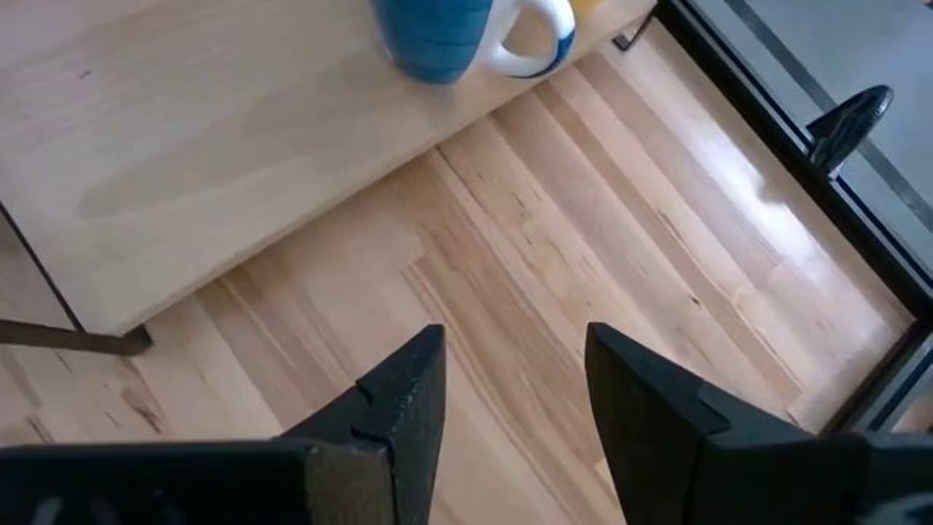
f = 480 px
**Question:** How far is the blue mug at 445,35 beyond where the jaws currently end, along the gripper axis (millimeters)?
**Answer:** 161 mm

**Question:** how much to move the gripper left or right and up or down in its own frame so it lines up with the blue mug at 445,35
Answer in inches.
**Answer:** 1 in to the left, then 3 in up

